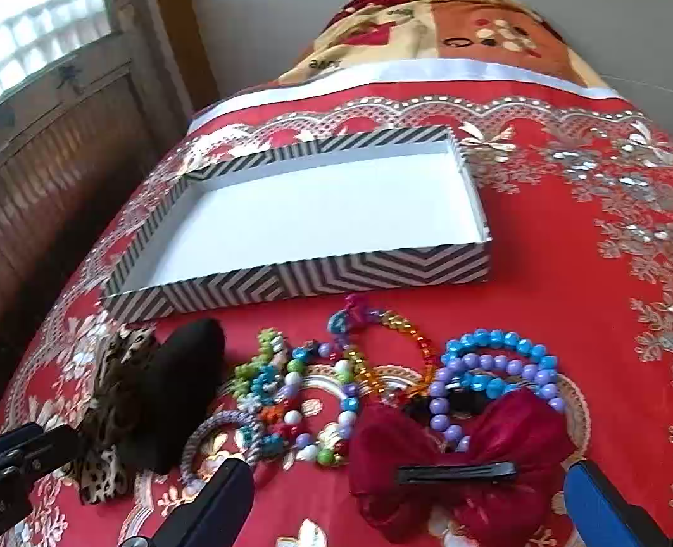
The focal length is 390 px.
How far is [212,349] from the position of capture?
24.6cm

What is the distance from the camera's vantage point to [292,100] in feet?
1.867

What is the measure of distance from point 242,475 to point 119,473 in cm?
17.1

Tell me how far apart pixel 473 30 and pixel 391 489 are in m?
0.725

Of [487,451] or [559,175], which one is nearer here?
[487,451]

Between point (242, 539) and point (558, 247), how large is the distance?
30.3 centimetres

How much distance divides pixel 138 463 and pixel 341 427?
5.29 inches

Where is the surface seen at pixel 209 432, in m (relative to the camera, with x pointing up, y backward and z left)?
(-0.095, -0.224, 0.084)

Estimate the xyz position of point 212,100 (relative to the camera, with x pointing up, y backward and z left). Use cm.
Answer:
(45.9, -91.5, 33.2)

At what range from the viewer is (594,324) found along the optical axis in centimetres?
21.5

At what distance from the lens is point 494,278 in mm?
264

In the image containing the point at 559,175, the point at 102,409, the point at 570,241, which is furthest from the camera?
the point at 559,175

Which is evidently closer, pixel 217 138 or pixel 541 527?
pixel 541 527

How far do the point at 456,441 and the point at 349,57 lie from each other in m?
0.610

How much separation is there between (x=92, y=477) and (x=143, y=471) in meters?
0.044

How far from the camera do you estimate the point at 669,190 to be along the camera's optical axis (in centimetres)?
31.5

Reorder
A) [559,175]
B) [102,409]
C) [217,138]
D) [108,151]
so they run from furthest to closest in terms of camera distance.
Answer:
[108,151]
[217,138]
[559,175]
[102,409]

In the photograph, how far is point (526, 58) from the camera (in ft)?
1.644

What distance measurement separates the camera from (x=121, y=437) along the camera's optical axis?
209 mm

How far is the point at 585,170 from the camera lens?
0.361m

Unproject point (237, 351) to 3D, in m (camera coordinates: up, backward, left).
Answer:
(-0.053, -0.268, 0.071)

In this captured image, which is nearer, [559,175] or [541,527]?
[541,527]

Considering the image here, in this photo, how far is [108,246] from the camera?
1.565 ft
